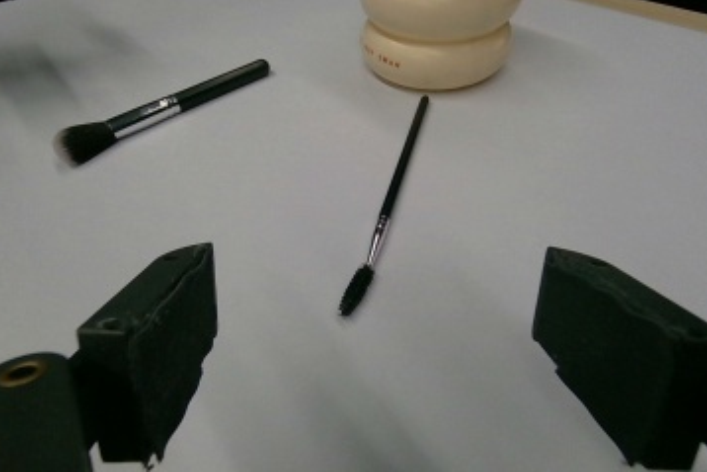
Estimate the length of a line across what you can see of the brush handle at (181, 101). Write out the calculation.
Actual size ~ 11.4 cm
Opposite edges: (112, 129), (268, 67)
Apparent size = sqrt((268 - 112)**2 + (129 - 67)**2) = 168 px
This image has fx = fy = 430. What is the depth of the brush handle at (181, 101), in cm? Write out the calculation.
Depth = focal length * actual size / apparent size = 430 * 11.4 / 168 = 29.2 cm
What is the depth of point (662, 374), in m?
0.065
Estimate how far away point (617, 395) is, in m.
0.074
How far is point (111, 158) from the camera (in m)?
0.260
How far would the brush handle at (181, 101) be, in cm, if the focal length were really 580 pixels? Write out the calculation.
Depth = focal length * actual size / apparent size = 580 * 11.4 / 168 = 39.4 cm
